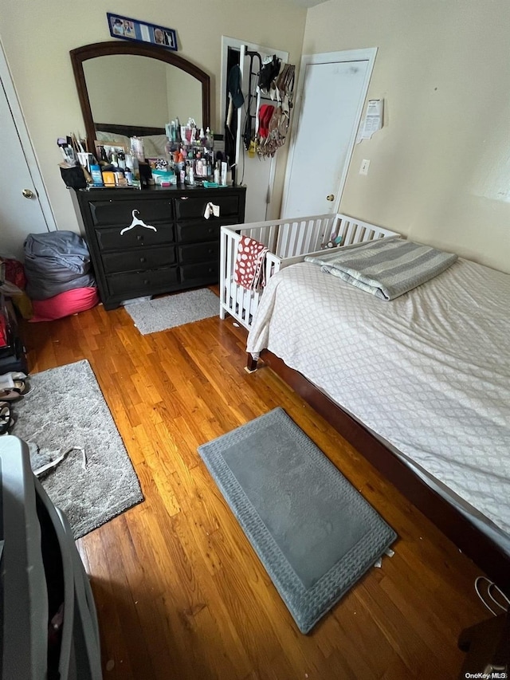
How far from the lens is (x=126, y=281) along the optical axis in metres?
2.46

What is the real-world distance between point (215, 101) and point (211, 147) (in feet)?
1.40

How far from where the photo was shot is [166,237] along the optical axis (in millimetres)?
2455

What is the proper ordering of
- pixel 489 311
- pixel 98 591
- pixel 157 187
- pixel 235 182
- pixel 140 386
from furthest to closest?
pixel 235 182 → pixel 157 187 → pixel 140 386 → pixel 489 311 → pixel 98 591

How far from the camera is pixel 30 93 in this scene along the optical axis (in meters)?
1.99

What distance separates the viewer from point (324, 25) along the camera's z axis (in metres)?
2.53

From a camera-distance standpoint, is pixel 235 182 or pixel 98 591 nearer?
pixel 98 591

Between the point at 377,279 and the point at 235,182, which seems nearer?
the point at 377,279

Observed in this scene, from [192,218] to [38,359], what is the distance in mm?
1556

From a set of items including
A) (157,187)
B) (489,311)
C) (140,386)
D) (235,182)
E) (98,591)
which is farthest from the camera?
(235,182)

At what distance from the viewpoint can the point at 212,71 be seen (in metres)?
2.50

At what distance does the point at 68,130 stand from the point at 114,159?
37 centimetres

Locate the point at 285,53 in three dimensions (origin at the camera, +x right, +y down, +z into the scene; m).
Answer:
(0.28, -2.61, 2.71)

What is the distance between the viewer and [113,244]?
2246 mm

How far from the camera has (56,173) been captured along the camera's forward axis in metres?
2.27

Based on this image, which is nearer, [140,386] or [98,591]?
[98,591]

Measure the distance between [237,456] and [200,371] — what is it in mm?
686

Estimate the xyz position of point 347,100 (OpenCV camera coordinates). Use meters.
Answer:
(0.78, -2.02, 2.52)

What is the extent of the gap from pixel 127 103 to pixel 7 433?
241 centimetres

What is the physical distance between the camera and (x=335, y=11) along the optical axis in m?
2.42

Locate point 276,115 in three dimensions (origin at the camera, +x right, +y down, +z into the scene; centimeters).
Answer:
(21, -214, 284)

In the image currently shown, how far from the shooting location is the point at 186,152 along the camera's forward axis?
2496mm

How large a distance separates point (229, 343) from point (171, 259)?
938mm
